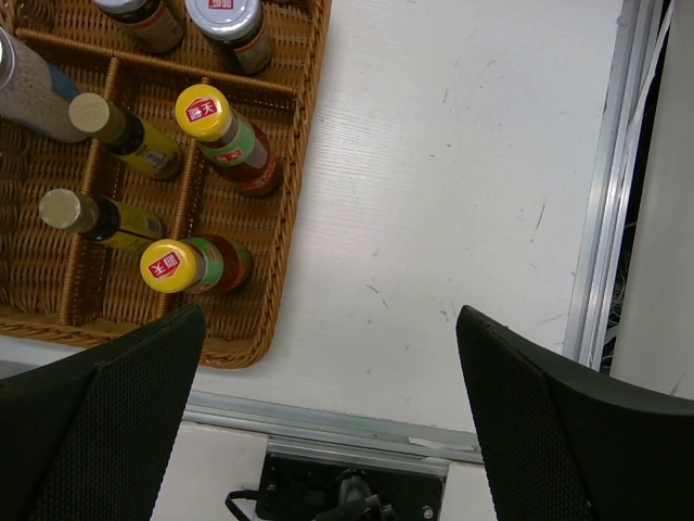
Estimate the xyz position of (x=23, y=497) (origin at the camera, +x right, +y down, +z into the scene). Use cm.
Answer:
(-5.4, 3.8, 7.0)

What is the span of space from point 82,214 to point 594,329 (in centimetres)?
52.9

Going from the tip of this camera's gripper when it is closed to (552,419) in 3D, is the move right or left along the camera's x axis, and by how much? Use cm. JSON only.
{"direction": "right", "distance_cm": 4.5}

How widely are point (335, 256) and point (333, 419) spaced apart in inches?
7.03

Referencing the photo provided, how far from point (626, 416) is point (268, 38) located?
0.445 meters

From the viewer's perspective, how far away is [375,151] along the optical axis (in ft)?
1.528

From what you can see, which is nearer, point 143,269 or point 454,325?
point 143,269

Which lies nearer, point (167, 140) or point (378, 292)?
point (167, 140)

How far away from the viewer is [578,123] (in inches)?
19.03

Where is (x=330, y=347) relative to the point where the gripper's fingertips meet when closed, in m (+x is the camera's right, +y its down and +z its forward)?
(-0.012, 0.072, 0.315)

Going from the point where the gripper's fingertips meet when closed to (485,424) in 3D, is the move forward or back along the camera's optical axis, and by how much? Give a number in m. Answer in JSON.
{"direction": "back", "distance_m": 0.030}

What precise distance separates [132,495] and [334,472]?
399 millimetres

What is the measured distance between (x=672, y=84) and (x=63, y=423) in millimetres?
671

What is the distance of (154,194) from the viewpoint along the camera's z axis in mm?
441

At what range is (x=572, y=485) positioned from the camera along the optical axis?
74mm

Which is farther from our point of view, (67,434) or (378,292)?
(378,292)

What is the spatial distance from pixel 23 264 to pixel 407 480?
1.531 ft

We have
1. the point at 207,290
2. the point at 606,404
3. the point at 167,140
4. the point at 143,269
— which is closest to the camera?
the point at 606,404

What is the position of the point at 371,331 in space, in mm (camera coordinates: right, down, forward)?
(26, 71, 468)

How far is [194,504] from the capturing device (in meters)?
0.449

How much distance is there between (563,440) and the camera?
0.077 metres

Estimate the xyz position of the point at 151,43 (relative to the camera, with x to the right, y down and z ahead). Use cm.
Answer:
(-19.4, -22.0, 41.5)

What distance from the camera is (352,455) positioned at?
18.42 inches

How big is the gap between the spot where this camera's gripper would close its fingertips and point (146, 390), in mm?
63

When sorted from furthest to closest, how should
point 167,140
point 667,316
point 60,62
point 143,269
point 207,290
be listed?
point 667,316
point 60,62
point 167,140
point 207,290
point 143,269

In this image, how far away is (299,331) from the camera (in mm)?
462

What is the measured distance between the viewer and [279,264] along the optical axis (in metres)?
0.399
